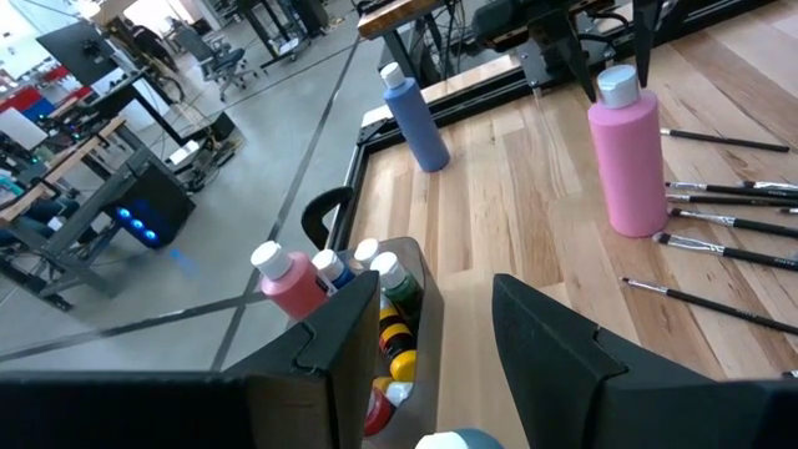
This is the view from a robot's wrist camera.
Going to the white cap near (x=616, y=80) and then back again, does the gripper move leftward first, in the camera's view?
no
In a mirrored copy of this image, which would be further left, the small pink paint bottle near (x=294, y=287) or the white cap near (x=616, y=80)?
the white cap
